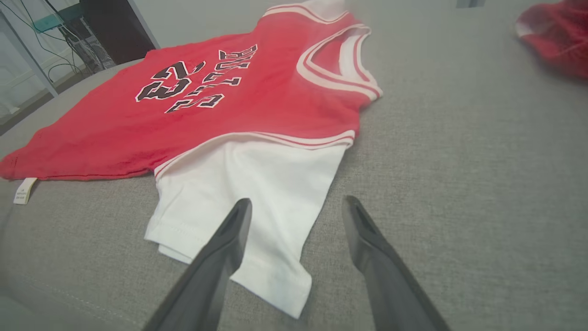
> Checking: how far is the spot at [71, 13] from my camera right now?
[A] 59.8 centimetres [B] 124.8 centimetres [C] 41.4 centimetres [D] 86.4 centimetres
D
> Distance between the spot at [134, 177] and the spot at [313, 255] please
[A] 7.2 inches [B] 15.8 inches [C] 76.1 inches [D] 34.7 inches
A
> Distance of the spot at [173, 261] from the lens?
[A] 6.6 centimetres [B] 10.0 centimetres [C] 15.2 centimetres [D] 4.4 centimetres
C
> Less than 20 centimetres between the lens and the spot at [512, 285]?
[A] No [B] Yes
B
